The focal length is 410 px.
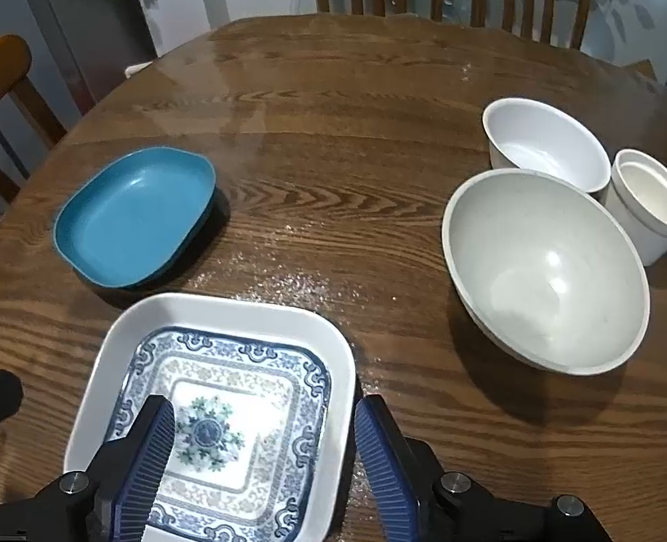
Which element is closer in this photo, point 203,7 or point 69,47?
point 69,47

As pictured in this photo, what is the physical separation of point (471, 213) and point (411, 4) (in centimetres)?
115.0

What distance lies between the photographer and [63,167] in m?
0.353

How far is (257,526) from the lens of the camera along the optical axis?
17.4cm

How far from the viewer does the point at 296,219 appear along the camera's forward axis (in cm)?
29.8

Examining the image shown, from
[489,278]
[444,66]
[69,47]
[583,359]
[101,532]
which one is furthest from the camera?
[69,47]

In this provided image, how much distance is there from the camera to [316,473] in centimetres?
19.1

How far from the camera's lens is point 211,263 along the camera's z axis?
27.5cm

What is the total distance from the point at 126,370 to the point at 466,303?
0.631 feet

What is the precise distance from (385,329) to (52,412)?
8.75 inches

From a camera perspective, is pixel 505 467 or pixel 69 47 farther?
pixel 69 47

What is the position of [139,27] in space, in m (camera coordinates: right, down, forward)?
(-0.630, -0.870, 1.132)

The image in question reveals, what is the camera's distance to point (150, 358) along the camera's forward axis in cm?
22.1

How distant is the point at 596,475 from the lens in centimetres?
19.0

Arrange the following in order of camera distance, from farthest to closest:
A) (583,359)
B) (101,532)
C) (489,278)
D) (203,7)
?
(203,7)
(489,278)
(583,359)
(101,532)

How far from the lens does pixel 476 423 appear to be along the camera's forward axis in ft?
0.698

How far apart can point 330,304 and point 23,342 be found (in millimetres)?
228

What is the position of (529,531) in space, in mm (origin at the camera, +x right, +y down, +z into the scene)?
(44, 52, 67)

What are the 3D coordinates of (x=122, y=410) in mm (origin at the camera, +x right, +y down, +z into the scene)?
(-120, 80, 203)

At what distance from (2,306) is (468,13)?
1382 mm

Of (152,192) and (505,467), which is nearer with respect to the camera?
(505,467)

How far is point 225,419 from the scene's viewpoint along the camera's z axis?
0.206m

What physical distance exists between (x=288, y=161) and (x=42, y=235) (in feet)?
0.756
